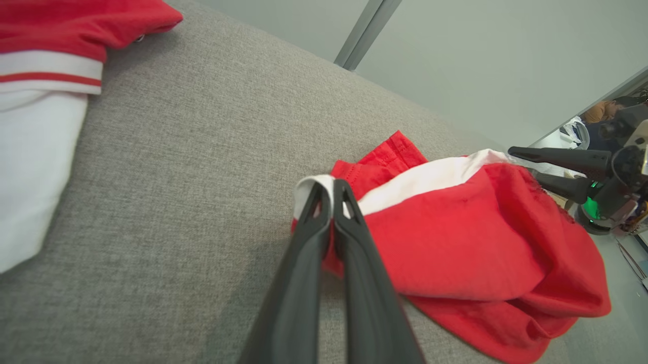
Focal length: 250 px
* **lens-to-point (182, 276) distance (centimetres):** 10.2
* **deeper of point (332, 165) and point (152, 98):** point (332, 165)
* **point (471, 55) distance to camera (centimetres):** 63.4
* **camera range to point (232, 93) (centimetres):** 17.4
